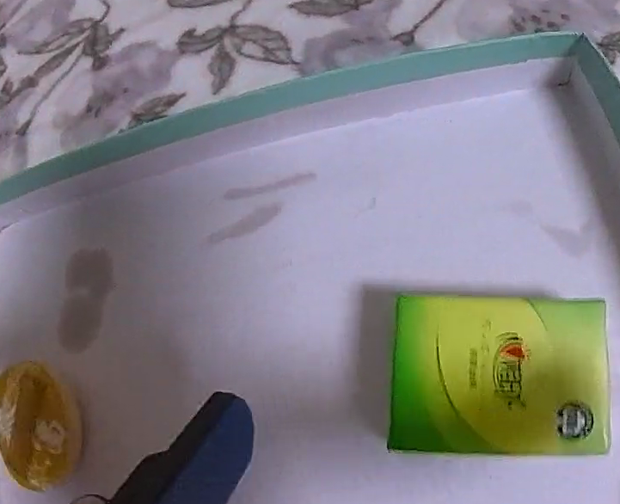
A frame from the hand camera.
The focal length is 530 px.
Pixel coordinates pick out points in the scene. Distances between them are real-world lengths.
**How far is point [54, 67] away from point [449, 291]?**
about 26.2 cm

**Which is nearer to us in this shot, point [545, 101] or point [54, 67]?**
point [545, 101]

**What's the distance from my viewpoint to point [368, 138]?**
about 20.1 cm

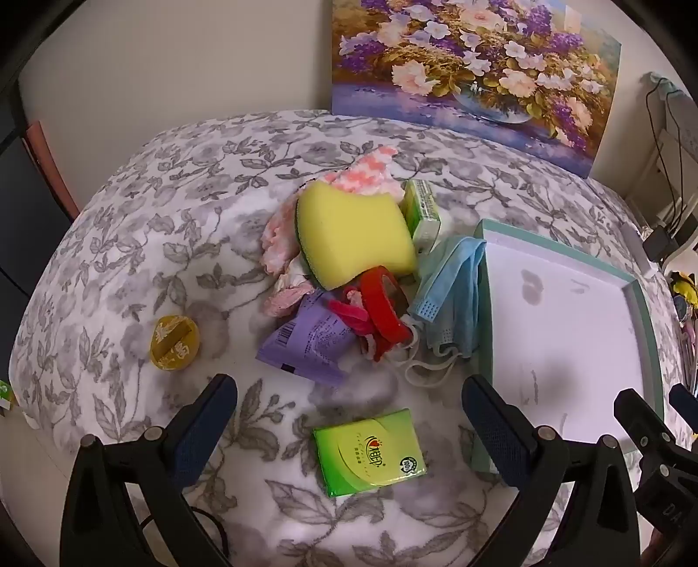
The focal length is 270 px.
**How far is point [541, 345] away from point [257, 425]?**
about 25.2 cm

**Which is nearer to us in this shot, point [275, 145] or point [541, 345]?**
point [541, 345]

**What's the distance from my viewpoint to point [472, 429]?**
about 16.9 cm

